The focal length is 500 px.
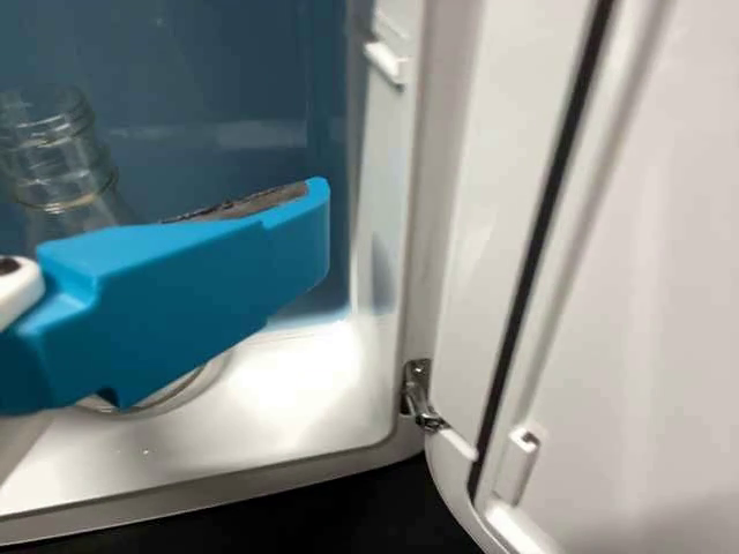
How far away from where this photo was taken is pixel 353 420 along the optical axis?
0.244 m

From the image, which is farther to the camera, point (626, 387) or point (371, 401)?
point (371, 401)

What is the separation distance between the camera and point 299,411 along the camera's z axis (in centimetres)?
24.9

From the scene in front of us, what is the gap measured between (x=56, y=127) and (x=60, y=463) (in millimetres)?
147

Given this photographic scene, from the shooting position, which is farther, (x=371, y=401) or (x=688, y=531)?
(x=371, y=401)

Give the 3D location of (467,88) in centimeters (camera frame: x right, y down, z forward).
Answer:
(2.8, -5.2, 13.8)

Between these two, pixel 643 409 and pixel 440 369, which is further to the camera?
pixel 440 369

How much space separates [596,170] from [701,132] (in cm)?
2.1

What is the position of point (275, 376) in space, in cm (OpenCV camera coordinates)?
(-4.7, 5.3, 26.7)

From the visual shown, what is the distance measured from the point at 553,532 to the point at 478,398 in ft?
0.179

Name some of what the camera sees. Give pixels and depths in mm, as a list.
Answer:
- flask (51,151): 178 mm

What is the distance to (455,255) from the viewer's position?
0.164 m

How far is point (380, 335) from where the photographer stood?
0.227 metres

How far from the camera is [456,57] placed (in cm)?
13.5

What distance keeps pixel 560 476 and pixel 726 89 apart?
124 mm

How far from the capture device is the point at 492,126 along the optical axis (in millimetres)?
134

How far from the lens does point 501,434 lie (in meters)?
0.174

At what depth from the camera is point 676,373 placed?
120 millimetres
